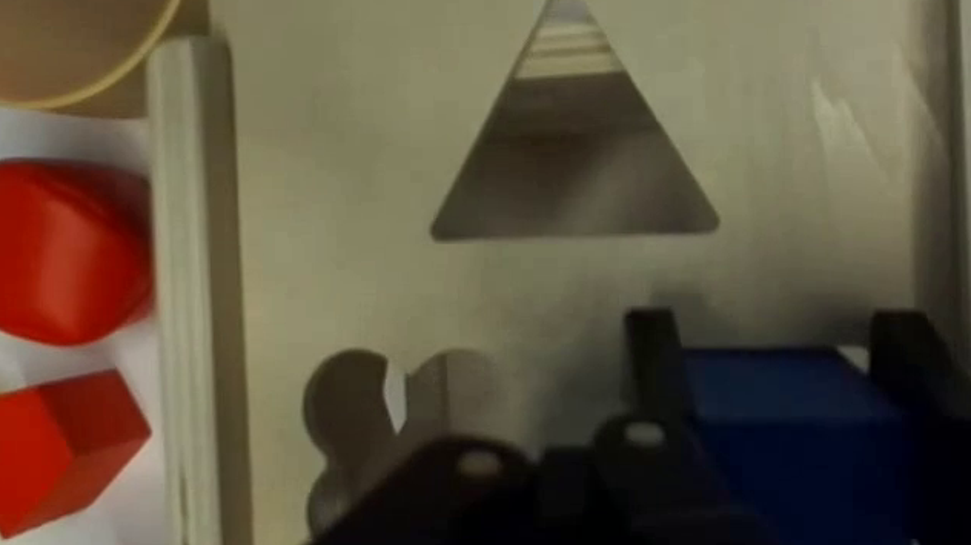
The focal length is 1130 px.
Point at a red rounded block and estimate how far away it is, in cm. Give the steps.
Position in the image: (56, 254)
Edge pixels: (55, 161), (55, 344)
Size in the image = 344 - 161 = 183 px
True size ≈ 4.9 cm
Depth = focal length * true size / size in the image = 1130 * 4.9 / 183 = 30.3 cm
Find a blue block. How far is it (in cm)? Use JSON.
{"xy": [807, 438], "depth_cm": 14.6}
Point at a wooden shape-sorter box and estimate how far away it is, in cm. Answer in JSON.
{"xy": [581, 108], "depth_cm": 18.4}
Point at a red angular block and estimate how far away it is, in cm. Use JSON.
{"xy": [48, 438], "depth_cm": 30.3}
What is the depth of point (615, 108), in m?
0.183
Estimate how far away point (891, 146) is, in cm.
17.5
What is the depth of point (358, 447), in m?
0.198
